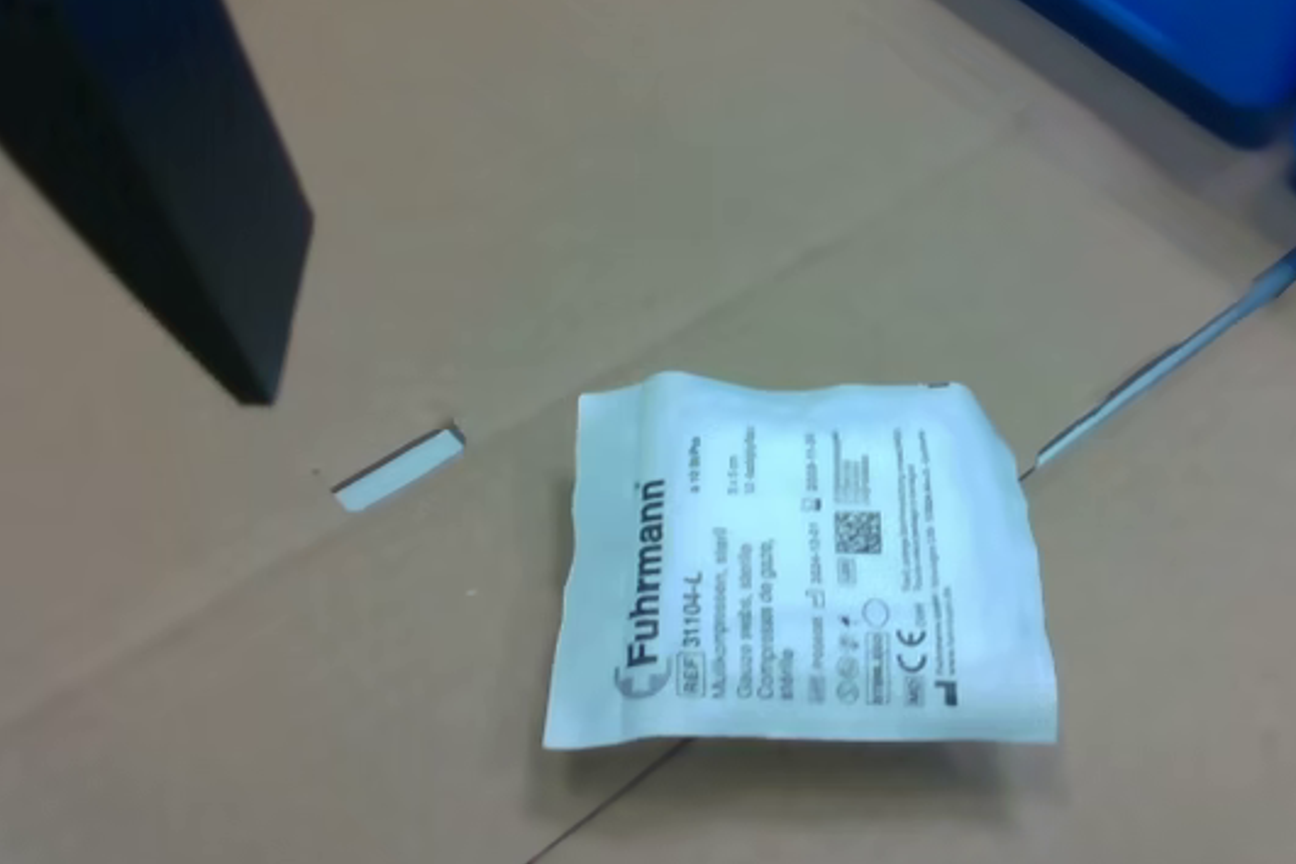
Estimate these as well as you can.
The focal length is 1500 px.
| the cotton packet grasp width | 8 cm |
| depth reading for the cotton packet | 27 cm |
